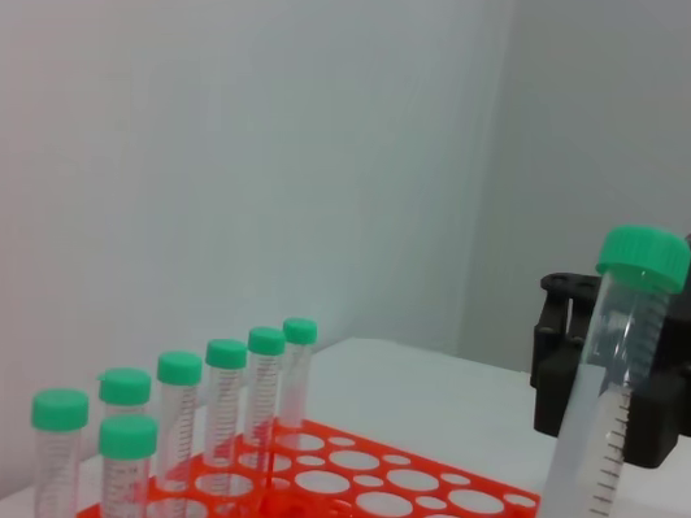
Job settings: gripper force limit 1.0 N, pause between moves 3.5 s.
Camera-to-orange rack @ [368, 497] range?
40.6 cm
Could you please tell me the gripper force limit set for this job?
1.0 N
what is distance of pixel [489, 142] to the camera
114.1 cm
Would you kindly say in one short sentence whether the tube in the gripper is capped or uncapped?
The tube in the gripper is capped.
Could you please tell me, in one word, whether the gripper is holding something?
Yes
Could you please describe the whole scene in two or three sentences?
Several clear plastic tubes with green caps stand in a red rack with round holes, on a white surface in front of plain pale walls. On the right, a black gripper is holding another clear tube with a green cap and graduation marks.
